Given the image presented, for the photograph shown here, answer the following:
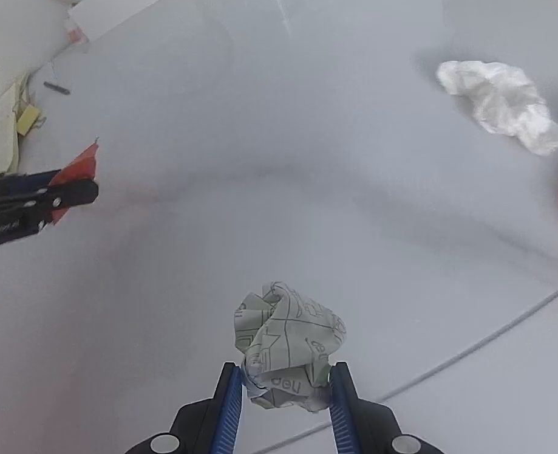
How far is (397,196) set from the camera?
23.4cm

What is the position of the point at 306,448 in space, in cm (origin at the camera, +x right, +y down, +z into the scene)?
(1.5, 11.9, 17.7)

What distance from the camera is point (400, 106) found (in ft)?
0.885

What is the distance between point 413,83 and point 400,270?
165mm

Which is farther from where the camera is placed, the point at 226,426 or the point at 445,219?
the point at 445,219

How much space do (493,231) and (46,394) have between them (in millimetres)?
359

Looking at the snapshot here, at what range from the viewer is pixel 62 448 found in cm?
22.0

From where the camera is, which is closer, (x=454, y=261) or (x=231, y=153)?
(x=454, y=261)

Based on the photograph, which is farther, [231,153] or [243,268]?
[231,153]

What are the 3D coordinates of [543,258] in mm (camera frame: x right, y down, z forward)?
(159, 13, 184)

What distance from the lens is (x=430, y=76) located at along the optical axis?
0.909ft

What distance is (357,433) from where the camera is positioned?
7.7 cm

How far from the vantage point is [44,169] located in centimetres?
40.5

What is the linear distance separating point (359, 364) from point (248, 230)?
117mm

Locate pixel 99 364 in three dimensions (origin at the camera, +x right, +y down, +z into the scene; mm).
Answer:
(-136, 99, 244)

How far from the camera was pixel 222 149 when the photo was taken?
0.304 m

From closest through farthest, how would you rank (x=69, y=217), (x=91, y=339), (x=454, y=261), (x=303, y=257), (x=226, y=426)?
(x=226, y=426), (x=454, y=261), (x=303, y=257), (x=91, y=339), (x=69, y=217)

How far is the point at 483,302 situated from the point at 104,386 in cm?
26.0

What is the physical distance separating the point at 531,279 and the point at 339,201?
132 mm

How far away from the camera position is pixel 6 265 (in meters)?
0.346

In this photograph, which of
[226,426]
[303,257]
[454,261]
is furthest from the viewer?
[303,257]

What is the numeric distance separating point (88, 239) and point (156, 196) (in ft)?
0.255

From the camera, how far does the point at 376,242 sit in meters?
0.223
